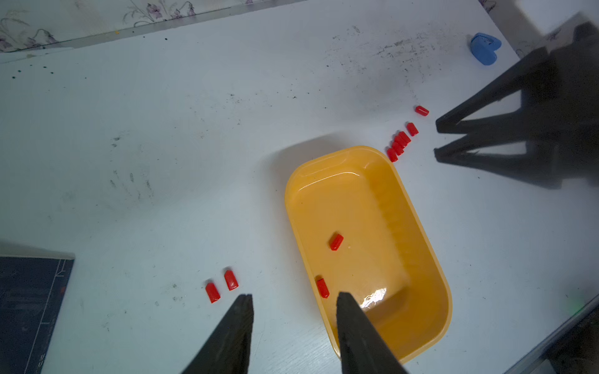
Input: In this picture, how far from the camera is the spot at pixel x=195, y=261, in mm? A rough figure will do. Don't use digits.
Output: Two hundred ninety-four millimetres.
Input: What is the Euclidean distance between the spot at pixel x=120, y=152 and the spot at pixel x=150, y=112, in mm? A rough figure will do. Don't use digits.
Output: Seventy-five millimetres.
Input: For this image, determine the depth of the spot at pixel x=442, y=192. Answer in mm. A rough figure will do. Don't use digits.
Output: Three hundred seventy-four millimetres.
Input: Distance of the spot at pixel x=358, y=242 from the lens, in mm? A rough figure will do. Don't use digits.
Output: Three hundred twenty-eight millimetres.
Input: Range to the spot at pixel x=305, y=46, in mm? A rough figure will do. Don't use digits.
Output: Four hundred twelve millimetres.
